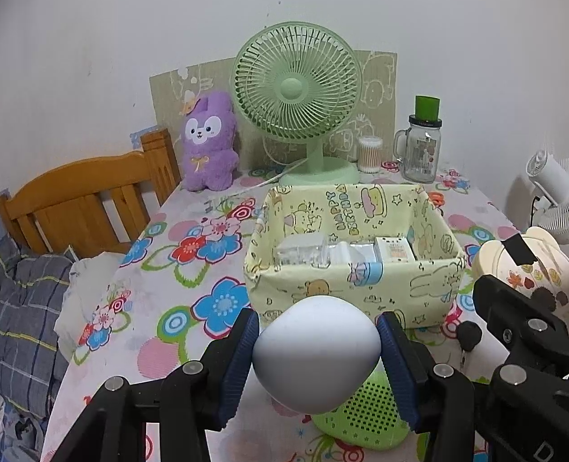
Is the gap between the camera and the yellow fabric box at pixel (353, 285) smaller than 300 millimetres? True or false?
true
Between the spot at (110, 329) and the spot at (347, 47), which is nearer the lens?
spot at (110, 329)
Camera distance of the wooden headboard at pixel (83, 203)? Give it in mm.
715
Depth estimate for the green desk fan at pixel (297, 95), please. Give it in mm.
394
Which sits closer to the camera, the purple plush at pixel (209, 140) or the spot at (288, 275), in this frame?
spot at (288, 275)
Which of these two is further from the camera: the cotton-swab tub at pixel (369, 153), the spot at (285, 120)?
cotton-swab tub at pixel (369, 153)
